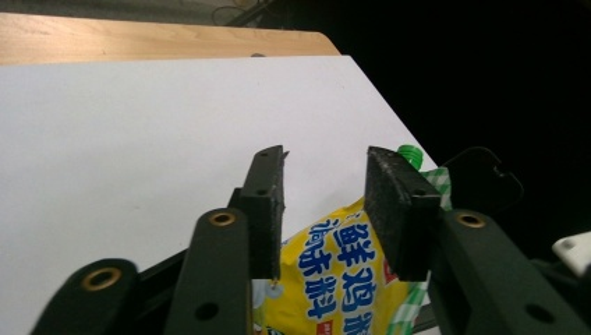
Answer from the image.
> From the camera, how far is pixel x=34, y=257?
201 millimetres
> Judging from the image, how far is pixel x=34, y=257 from the pouch located at x=335, y=265?
200 millimetres
> hey which is further back, the pouch located at x=335, y=265 or pixel x=201, y=131
pixel x=201, y=131
> Pixel x=350, y=200 — depth?
401 millimetres
> Compute the depth difference, pixel x=296, y=162 minus pixel x=211, y=165.
69 millimetres
> From the camera's point of view, is pixel x=339, y=274 more than 100 millimetres away?
yes
> Estimate the camera's range to pixel x=317, y=296.
168 millimetres
> For the log: distance between pixel x=317, y=296 and pixel x=211, y=165?
191 millimetres
